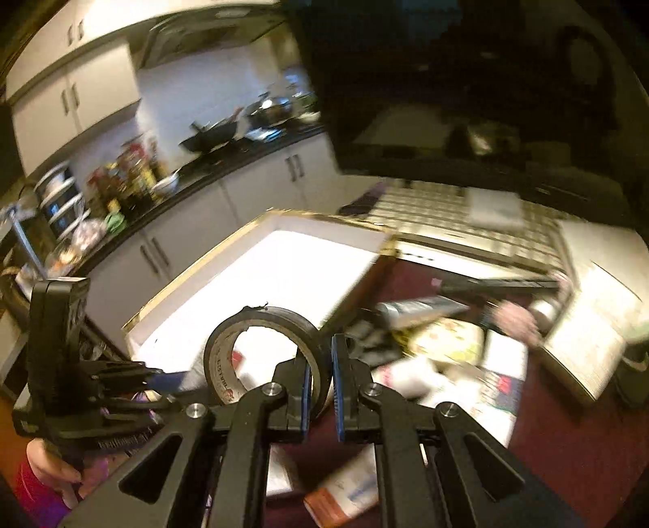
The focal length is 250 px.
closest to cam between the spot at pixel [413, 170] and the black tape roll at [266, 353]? the black tape roll at [266, 353]
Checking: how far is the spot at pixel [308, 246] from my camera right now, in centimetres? 36.4 centimeters
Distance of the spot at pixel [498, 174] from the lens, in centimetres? 26.5 centimeters
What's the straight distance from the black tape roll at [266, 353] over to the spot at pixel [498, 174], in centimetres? 37.5 centimeters
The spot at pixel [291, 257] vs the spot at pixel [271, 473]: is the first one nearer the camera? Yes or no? no
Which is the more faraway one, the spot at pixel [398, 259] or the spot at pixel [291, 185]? the spot at pixel [291, 185]
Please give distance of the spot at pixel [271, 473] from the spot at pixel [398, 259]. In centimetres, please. 26.5 centimeters
